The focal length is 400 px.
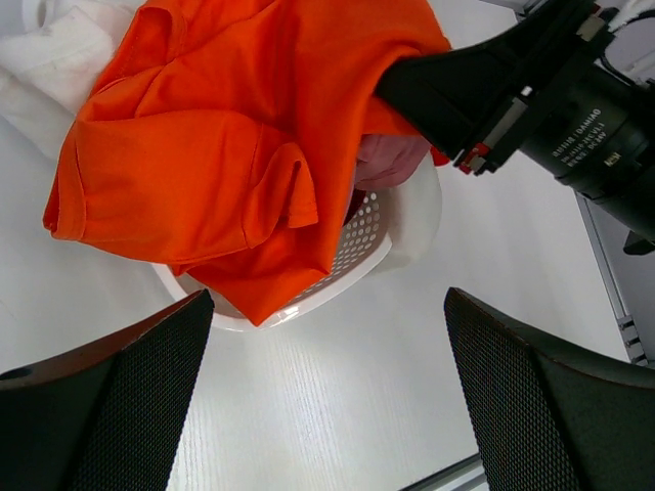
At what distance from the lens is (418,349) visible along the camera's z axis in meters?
0.481

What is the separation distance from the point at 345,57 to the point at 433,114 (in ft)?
0.225

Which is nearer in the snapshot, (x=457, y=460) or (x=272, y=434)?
(x=272, y=434)

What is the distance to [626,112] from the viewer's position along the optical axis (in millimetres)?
202

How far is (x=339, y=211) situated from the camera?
0.281m

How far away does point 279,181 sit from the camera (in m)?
0.286

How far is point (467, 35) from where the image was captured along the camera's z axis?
687mm

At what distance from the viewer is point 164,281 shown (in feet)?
1.004

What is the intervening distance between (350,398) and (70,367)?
38.3cm

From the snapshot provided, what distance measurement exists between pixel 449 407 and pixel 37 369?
1.576ft

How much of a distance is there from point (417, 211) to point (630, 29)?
645 mm

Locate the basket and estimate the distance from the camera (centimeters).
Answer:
[370,237], 38.6 centimeters

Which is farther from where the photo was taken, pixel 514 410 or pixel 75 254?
pixel 75 254

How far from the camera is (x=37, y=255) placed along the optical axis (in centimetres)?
33.8

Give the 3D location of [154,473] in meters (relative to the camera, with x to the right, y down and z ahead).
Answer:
(-0.045, 0.057, 0.101)

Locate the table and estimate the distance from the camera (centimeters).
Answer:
[338,399], 42.2 centimeters

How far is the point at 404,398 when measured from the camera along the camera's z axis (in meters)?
0.457

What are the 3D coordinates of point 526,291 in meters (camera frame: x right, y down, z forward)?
(0.290, 0.063, 0.589)

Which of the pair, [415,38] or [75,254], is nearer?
[415,38]
